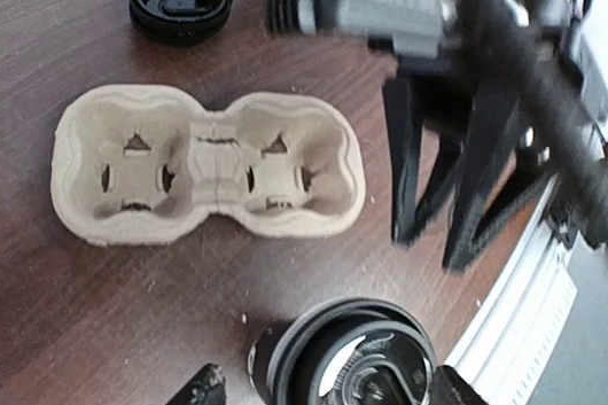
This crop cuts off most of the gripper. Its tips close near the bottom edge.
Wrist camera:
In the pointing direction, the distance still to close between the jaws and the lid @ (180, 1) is 0.269 m.
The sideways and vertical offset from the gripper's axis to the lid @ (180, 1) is 0.129 m left and 0.111 m up.
